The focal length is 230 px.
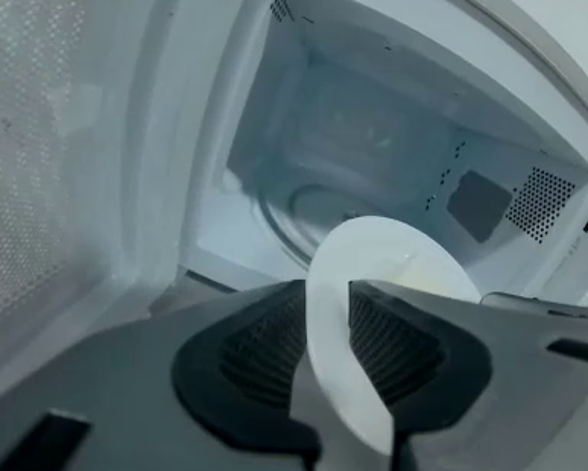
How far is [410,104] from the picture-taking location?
290 millimetres

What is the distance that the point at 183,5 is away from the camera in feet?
0.175

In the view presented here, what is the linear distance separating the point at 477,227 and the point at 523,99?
19.4cm

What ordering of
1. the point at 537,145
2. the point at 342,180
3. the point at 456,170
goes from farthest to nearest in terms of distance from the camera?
the point at 342,180 > the point at 456,170 > the point at 537,145

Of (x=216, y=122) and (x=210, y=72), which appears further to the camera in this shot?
(x=216, y=122)

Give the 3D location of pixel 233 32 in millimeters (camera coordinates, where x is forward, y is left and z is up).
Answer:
(83, 34, 95)

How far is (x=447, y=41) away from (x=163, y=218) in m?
0.182

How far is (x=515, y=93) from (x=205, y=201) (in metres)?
0.209

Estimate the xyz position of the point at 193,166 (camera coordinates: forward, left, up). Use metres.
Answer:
(0.126, 0.059, 0.037)

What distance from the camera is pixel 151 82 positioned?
0.069 meters

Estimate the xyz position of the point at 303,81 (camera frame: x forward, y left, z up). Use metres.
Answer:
(0.298, -0.008, 0.233)

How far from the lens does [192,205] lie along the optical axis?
145mm

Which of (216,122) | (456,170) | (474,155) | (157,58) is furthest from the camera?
(456,170)

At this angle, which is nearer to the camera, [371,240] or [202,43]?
[202,43]

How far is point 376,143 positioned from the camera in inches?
13.57

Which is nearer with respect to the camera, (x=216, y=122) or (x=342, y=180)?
(x=216, y=122)

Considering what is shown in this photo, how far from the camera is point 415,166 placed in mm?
352

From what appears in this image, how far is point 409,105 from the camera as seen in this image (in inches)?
11.55

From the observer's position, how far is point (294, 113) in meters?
0.336

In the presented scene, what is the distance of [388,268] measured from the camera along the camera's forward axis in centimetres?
14.5

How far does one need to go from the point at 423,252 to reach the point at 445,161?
27.6 cm

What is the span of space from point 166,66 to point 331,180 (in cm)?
32.6

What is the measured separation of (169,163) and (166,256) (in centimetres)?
6.8
